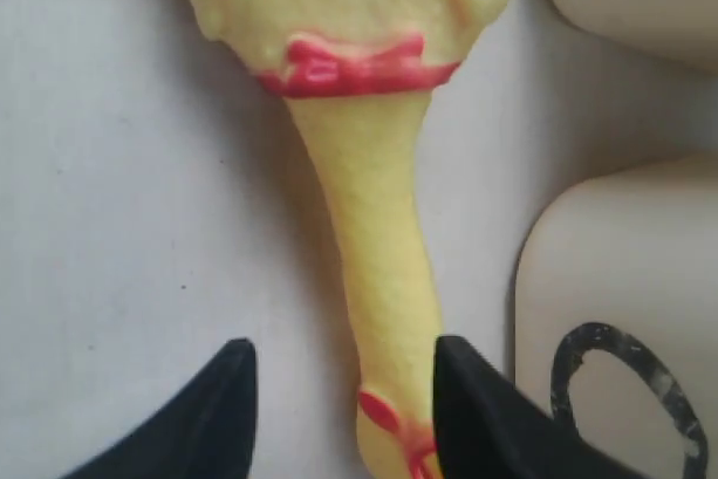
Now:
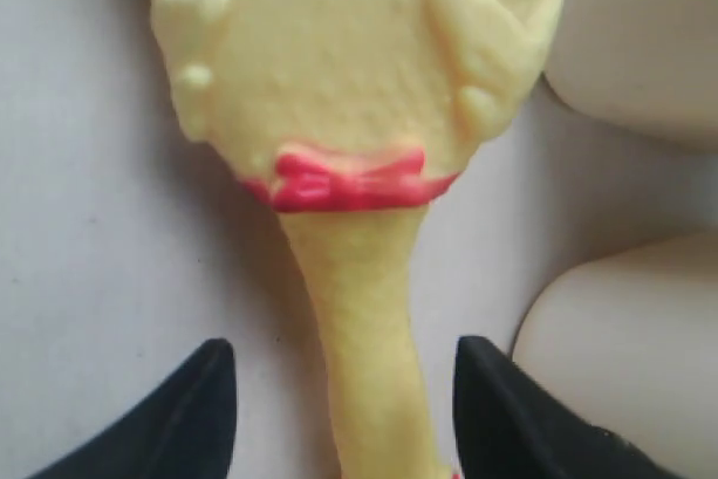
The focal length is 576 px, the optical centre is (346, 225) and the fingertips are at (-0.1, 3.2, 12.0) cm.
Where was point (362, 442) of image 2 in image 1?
[373, 319]
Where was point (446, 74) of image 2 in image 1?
out of view
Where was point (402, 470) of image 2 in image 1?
[412, 345]
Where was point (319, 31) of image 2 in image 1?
out of view
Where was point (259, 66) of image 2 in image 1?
out of view
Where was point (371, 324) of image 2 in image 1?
[378, 209]
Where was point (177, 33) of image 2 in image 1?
out of view
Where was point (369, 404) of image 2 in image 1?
[378, 284]
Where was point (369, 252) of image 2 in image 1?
[375, 138]
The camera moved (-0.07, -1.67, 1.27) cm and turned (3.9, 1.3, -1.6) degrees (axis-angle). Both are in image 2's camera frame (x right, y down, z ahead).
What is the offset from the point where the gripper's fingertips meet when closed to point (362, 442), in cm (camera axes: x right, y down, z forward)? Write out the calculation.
In image 1: (373, 319)
Lens distortion: small
Corrected for the turn = (373, 319) rotated by (-3.9, -1.3, 1.6) degrees = (357, 360)
Disparity in y = 360 − 442 = -82 px
Pixels from centre = 360 − 225 = 135 px
Depth = (focal length × move down − pixels from centre × move ahead) ÷ disparity = (576 × (-1.67) − 135 × 1.27) ÷ (-82) = (-961.92 − 171.45) ÷ (-82) = -1133.37 ÷ (-82) = 13.8 cm
Right of the camera = (x − centre x) × depth ÷ focal length = (362 − 346) × 13.8 ÷ 576 = 0.4 cm
Down from the camera = (y − centre y) × depth ÷ focal length = (442 − 225) × 13.8 ÷ 576 = 5.2 cm
From the fingertips = (right, down, depth) − fingertips = (0.4, 5.2, 13.8) − (-0.1, 3.2, 12.0) = (0.5, 2.0, 1.8) cm
Between the fingers? no
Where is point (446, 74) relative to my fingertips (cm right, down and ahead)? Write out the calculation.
In image 1: out of view, so can't triangulate
Depth ≈ 10.7 cm
Right of the camera = (x − centre x) × depth ÷ focal length = (446 − 346) × 10.7 ÷ 576 = 1.9 cm
Down from the camera = (y − centre y) × depth ÷ focal length = (74 − 225) × 10.7 ÷ 576 = -2.8 cm
From the fingertips = (right, down, depth) − fingertips = (1.9, -2.8, 10.7) − (-0.1, 3.2, 12.0) = (2.0, -6.0, -1.3) cm
Between the fingers? no
